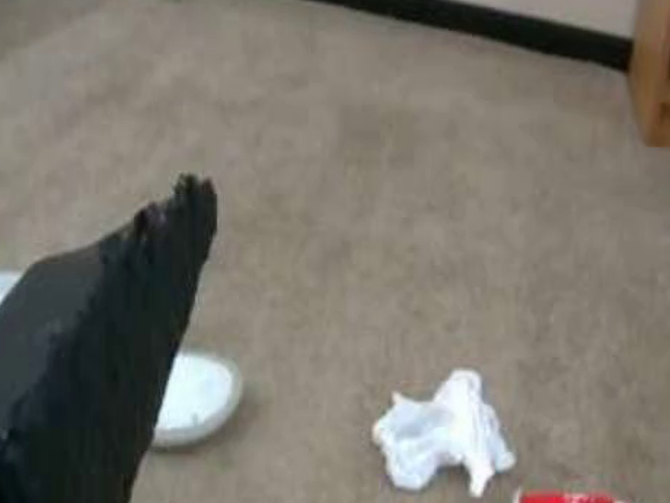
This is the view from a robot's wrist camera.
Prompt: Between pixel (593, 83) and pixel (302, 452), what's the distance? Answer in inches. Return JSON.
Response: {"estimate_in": 36.5}

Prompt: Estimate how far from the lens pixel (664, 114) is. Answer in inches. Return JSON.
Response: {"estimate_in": 42.6}

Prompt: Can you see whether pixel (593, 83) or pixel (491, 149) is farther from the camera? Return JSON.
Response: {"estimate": "pixel (593, 83)"}

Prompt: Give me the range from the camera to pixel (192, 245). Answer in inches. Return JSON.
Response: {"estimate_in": 4.7}

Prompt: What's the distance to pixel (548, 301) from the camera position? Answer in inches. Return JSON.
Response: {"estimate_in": 30.0}

